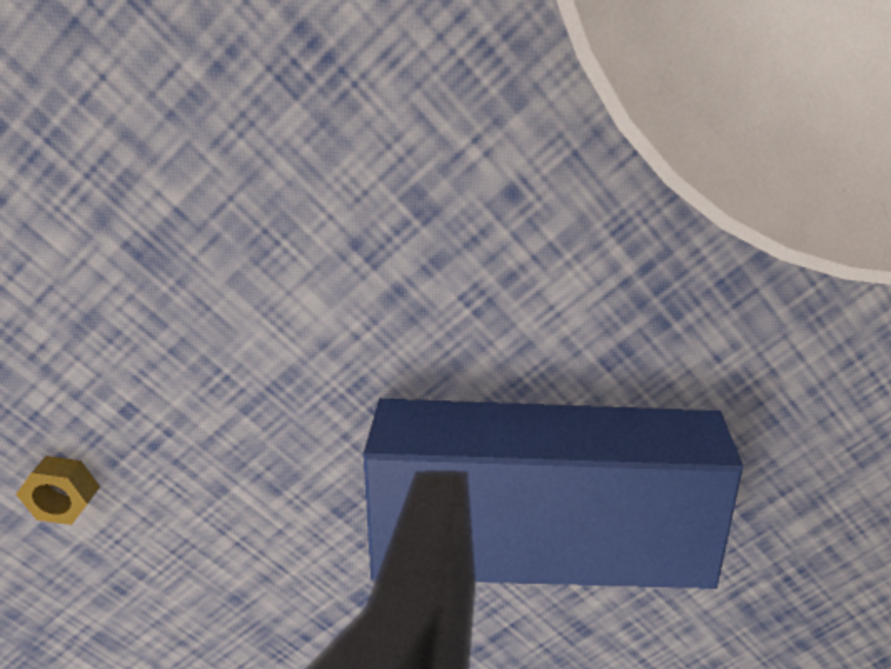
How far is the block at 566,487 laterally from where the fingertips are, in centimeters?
left 2.1 centimeters
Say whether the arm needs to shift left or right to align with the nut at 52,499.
left
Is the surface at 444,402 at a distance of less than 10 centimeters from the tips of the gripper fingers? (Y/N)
N
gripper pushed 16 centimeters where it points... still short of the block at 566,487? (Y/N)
N
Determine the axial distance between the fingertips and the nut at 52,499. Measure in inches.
5.8 inches
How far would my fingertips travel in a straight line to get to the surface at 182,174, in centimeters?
19.3 centimeters
